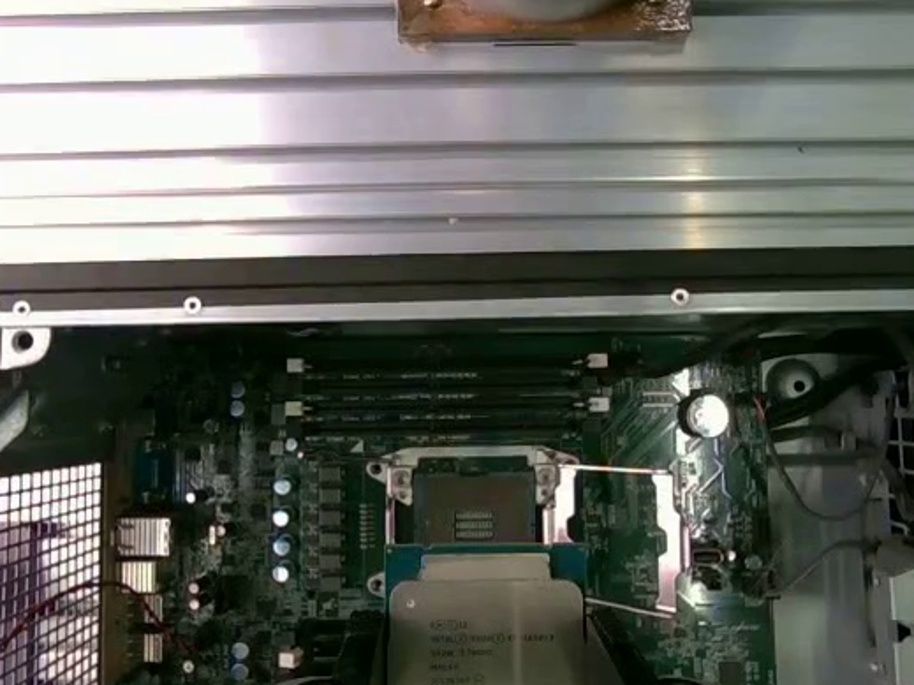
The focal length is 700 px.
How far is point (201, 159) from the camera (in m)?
0.376
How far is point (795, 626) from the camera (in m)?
0.345
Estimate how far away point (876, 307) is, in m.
0.195
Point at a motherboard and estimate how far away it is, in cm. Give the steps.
Position in the image: (302, 456)
Edges: (120, 519), (768, 523)
Apparent size = √((768 - 120)² + (523 - 519)²) = 648 px
True size ≈ 30.3 cm
Depth = focal length · true size / apparent size = 700 · 30.3 / 648 = 32.7 cm
